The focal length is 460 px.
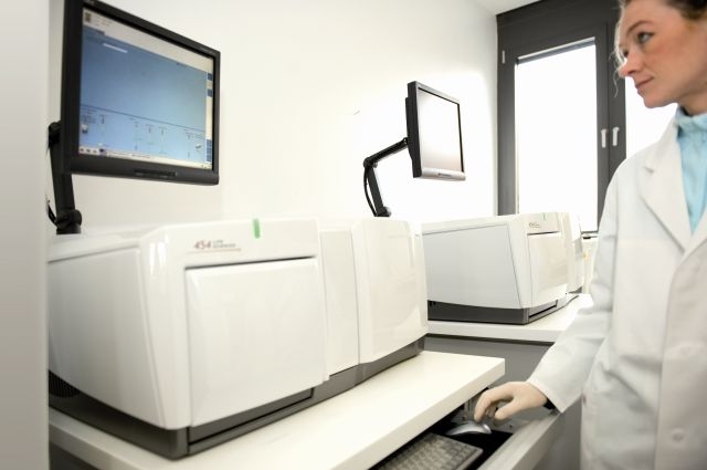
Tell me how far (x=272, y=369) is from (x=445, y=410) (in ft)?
1.10

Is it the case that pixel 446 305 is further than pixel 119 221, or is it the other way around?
pixel 446 305

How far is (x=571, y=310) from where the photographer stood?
1618 millimetres

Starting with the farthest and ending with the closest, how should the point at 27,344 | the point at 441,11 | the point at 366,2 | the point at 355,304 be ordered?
the point at 441,11
the point at 366,2
the point at 355,304
the point at 27,344

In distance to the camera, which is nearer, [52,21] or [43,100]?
[43,100]

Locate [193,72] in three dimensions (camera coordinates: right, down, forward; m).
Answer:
(-0.30, -0.31, 0.88)

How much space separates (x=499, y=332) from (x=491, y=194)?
1661mm

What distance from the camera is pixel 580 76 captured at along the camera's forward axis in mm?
2797

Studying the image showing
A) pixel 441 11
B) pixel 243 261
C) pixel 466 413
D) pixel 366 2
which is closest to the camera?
pixel 243 261

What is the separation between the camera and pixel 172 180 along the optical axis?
827 millimetres

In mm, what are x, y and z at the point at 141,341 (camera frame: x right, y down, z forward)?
(-256, 128, 561)

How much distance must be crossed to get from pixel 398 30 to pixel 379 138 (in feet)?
1.74

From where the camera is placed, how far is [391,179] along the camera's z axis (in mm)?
1946

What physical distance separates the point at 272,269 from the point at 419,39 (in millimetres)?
1860

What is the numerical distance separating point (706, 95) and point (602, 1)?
222 centimetres

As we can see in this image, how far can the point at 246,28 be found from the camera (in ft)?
4.51

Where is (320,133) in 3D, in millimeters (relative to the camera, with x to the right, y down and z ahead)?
(-115, -359, 1635)

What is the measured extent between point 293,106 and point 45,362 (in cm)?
118

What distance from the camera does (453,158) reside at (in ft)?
4.73

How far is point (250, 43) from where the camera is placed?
4.54 feet

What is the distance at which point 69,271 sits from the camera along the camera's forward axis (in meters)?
0.68

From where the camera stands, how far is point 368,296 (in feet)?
2.80

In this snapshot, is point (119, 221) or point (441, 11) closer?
point (119, 221)
